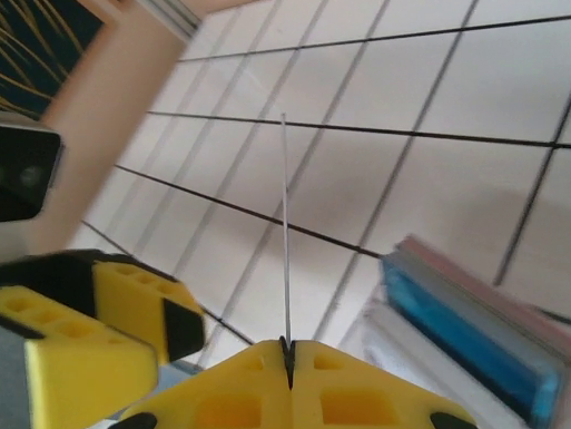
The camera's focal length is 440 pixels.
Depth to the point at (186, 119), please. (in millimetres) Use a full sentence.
The distance from the camera to the point at (186, 119) is 605 millimetres.
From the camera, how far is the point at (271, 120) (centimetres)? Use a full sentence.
Seen from the camera, the point at (271, 120) lies at a depth of 47.1 centimetres.
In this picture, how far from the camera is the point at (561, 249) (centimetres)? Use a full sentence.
The point at (561, 249) has a depth from the camera of 23.8 centimetres.
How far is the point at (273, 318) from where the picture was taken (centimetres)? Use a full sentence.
From the viewpoint of this photo, the point at (273, 318) is 34.7 centimetres away.
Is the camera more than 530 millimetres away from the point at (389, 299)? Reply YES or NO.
NO
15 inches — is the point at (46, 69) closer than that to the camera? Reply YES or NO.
NO
